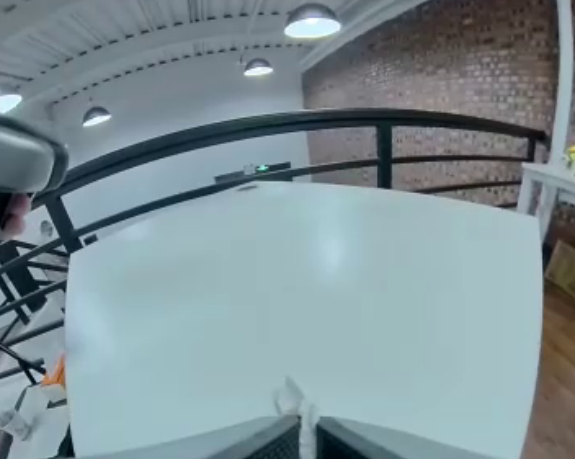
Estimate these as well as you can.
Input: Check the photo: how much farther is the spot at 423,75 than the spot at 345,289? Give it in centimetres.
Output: The extra depth of the spot at 423,75 over the spot at 345,289 is 224 centimeters.
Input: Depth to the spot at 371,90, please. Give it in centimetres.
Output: The range from the camera to the spot at 371,90 is 338 centimeters.
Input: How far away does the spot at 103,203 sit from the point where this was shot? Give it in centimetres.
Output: From where the picture was taken, the spot at 103,203 is about 481 centimeters away.
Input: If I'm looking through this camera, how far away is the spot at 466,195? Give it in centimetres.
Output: By my estimate, the spot at 466,195 is 227 centimeters from the camera.
